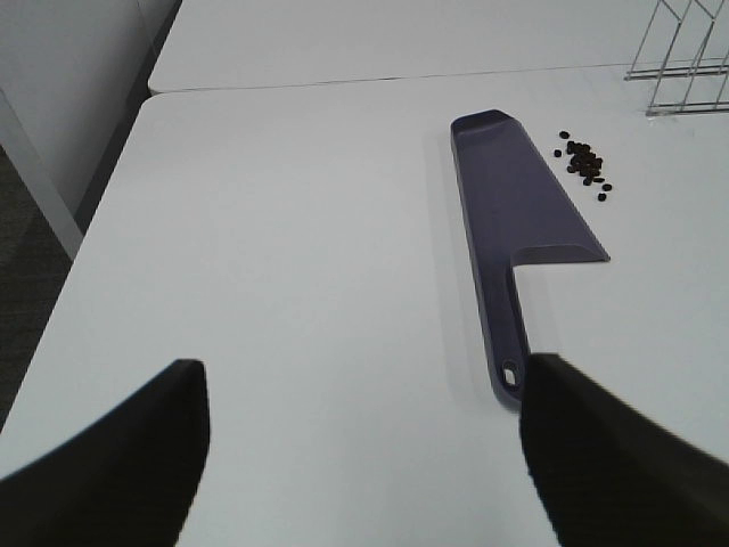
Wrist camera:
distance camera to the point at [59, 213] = 585 millimeters
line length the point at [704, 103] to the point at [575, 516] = 669 millimeters
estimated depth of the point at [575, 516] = 97 millimeters
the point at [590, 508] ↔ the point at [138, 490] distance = 71 millimeters
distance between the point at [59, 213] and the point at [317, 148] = 273 millimeters
